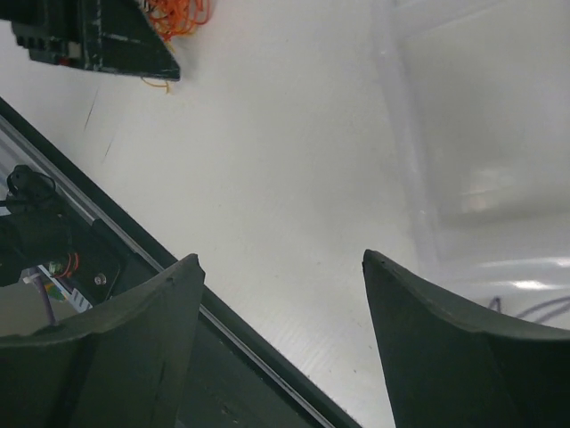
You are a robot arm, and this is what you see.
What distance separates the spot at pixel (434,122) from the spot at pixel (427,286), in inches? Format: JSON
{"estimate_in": 7.1}
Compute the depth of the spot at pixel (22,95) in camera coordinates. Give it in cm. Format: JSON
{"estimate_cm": 41.7}
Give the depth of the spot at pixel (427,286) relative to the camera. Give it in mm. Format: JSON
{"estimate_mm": 103}
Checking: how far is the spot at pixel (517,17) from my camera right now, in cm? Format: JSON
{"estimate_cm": 21.8}
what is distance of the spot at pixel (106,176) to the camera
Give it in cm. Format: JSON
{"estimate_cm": 38.4}
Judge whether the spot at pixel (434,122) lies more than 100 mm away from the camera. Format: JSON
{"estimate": true}
